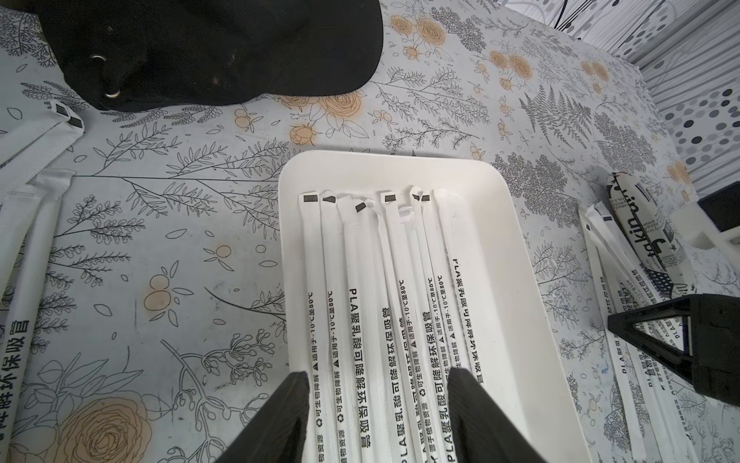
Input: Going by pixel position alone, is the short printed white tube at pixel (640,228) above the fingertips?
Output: yes
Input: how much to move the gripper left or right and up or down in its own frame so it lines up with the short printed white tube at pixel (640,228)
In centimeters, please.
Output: 31.7 cm to the right / 4.6 cm down
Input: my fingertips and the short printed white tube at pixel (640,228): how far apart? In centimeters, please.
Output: 38.6 cm
